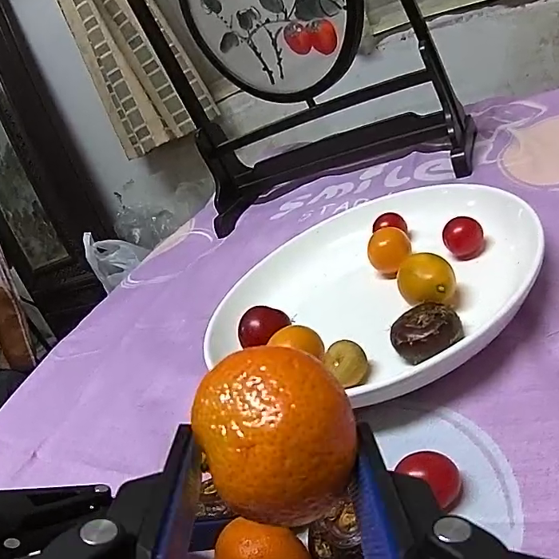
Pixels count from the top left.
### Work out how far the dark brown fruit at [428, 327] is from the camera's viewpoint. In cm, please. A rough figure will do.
26 cm

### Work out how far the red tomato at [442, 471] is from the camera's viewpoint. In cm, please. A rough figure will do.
20 cm

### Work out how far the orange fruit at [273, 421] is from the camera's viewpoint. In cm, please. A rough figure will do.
11 cm

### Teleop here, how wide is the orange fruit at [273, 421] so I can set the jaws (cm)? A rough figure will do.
4 cm

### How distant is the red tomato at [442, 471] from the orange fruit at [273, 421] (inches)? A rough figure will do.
5 in

